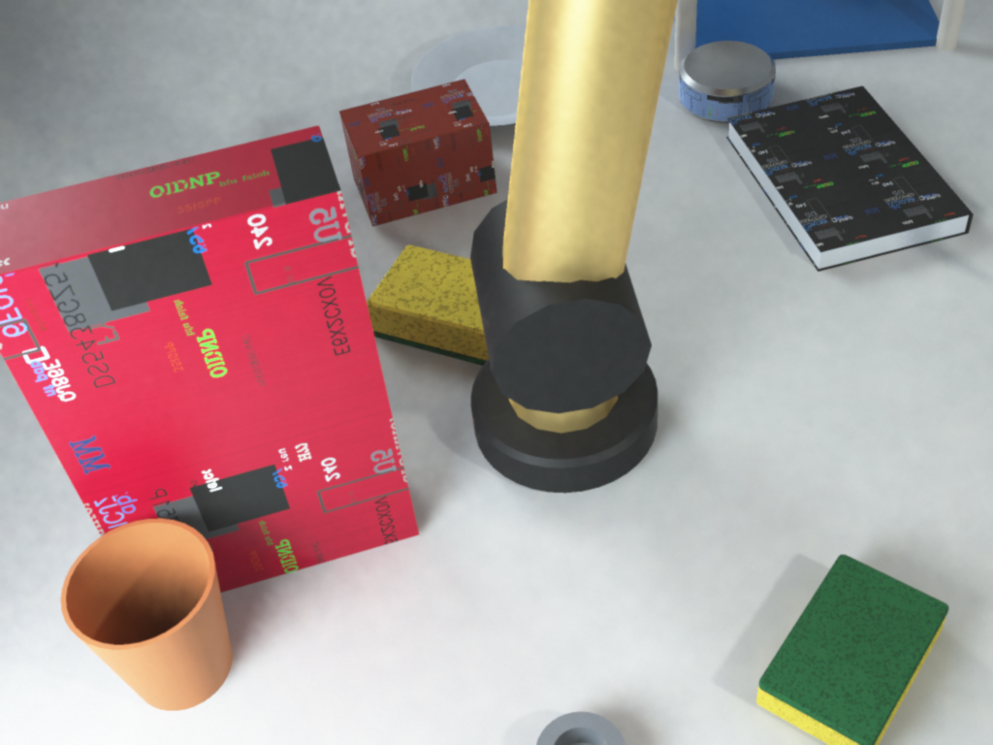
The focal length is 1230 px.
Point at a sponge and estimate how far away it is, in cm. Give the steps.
Position in the image: (851, 655)
Endpoints: (795, 623), (909, 686)
Apparent span = sqrt((909 - 795)^2 + (686 - 623)^2) = 130 px
Real span: about 7.1 cm
Distance = focal length * real span / apparent span = 1230 * 7.1 / 130 = 67.2 cm
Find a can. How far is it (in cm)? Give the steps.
Position in the image: (726, 80)
Endpoints: (679, 81), (774, 81)
Apparent span = 774 - 679 = 95 px
Real span: about 8.3 cm
Distance = focal length * real span / apparent span = 1230 * 8.3 / 95 = 107.5 cm
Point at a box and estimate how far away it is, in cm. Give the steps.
Position in the image: (420, 151)
Endpoints: (352, 169), (490, 134)
Apparent span = sqrt((490 - 352)^2 + (169 - 134)^2) = 142 px
Real span: about 11.7 cm
Distance = focal length * real span / apparent span = 1230 * 11.7 / 142 = 101.3 cm
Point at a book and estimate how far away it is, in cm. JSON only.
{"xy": [846, 178], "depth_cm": 100.2}
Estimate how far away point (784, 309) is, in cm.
93.6
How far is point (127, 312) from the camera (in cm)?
62.5
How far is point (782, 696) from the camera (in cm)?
69.4
